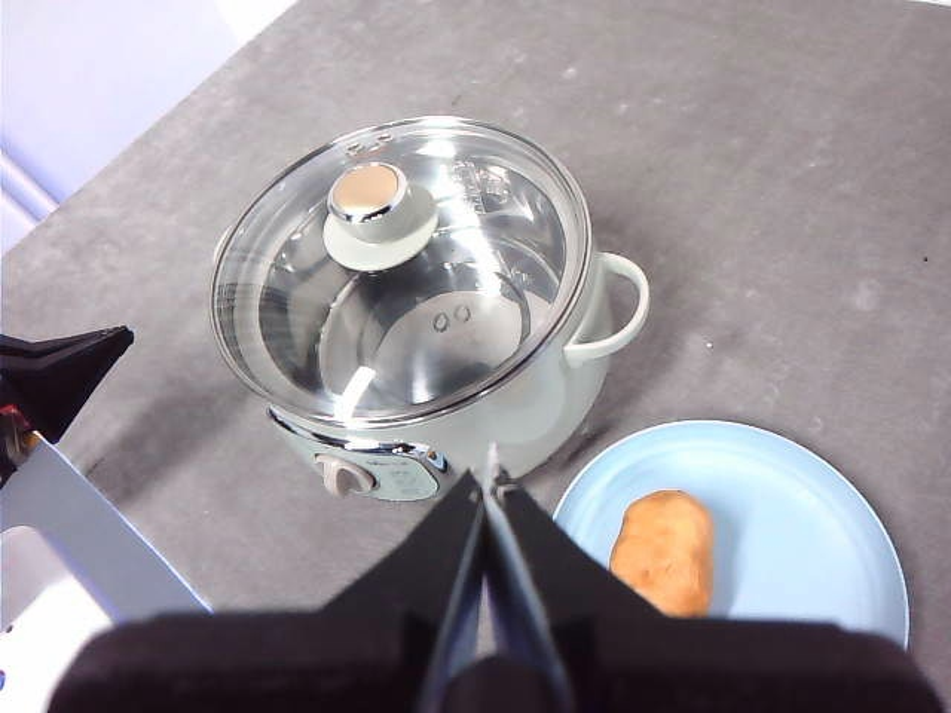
The lid is roughly 24 cm across.
The z-distance from the camera to the lid is 39 cm.
From the viewpoint of this photo, the orange-brown potato is 37 cm away.
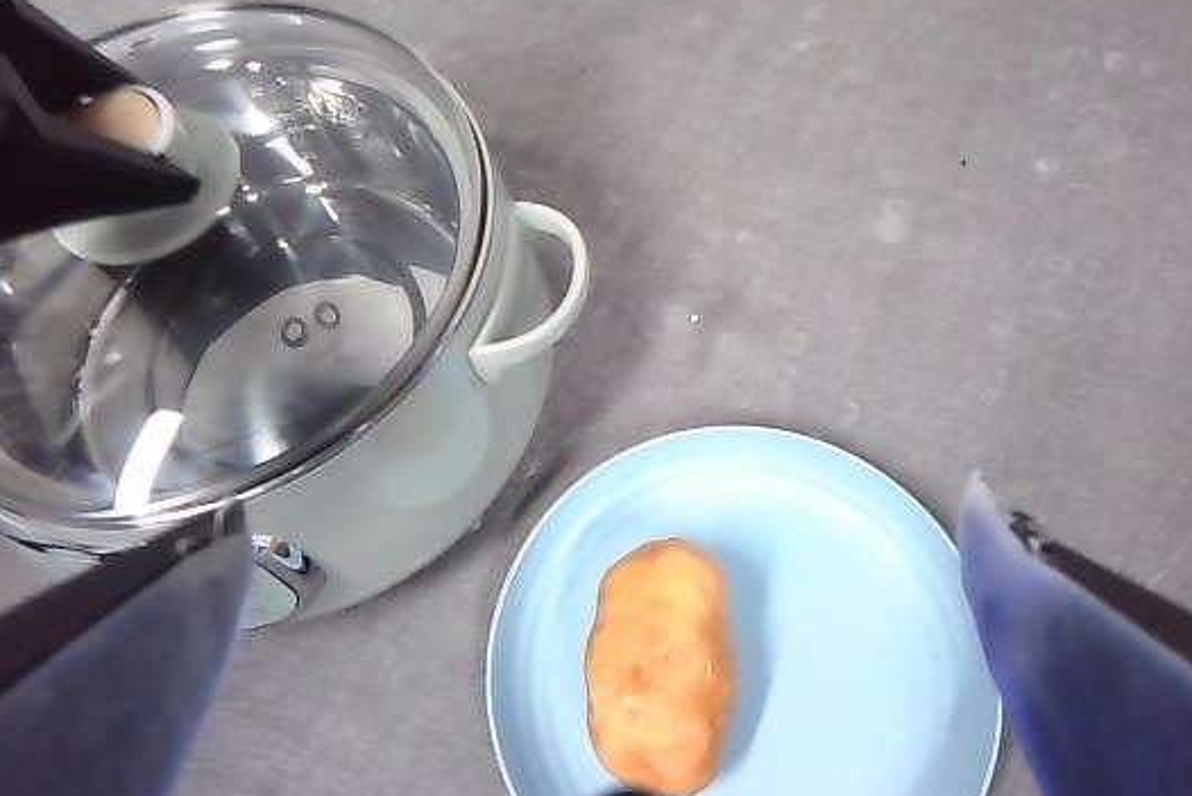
The potato is roughly 5 cm across.
The z-distance from the camera to the lid is 46 cm.
From the viewpoint of this photo, the light-blue plate is 10 cm away.
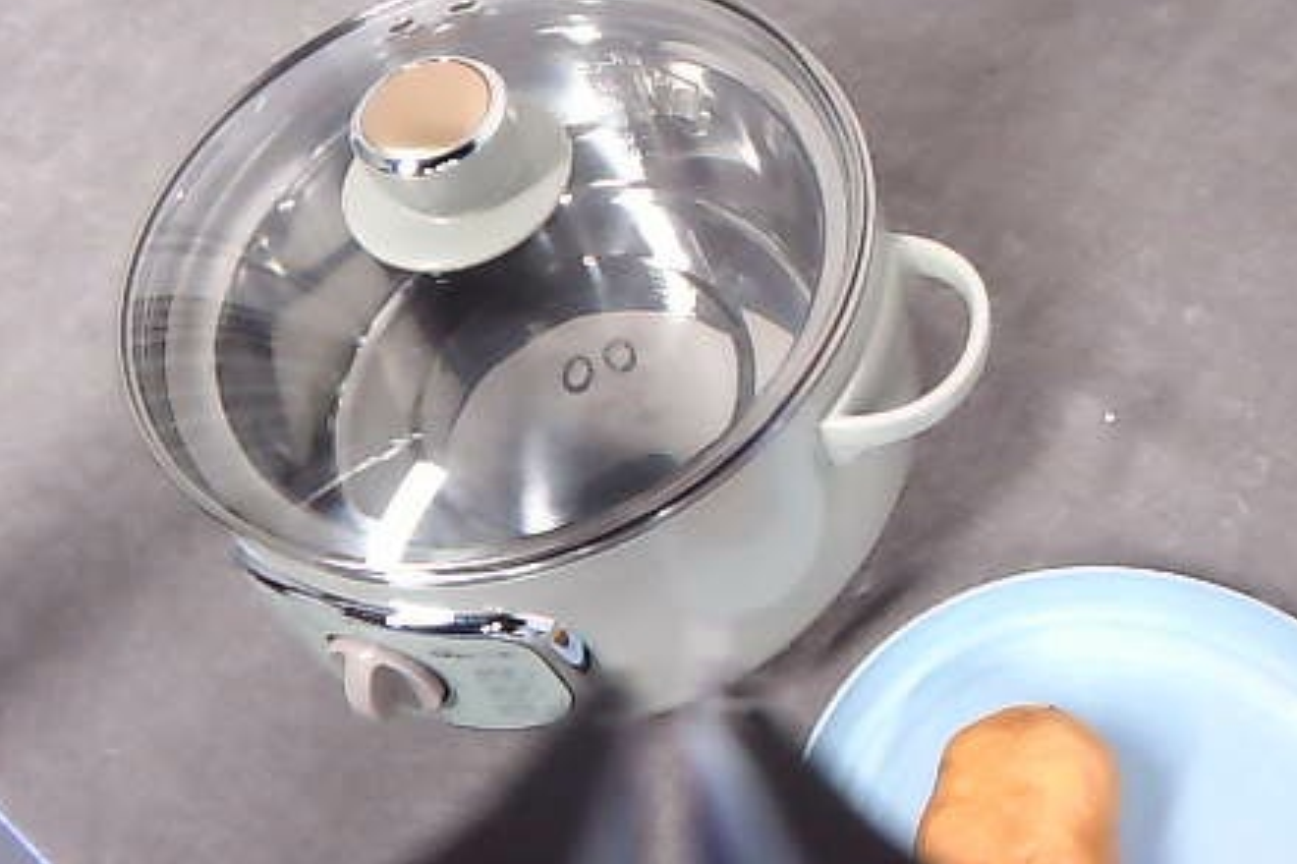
The z-distance from the camera to the orange-brown potato is 37 cm.
From the viewpoint of this photo, the lid is 51 cm away.
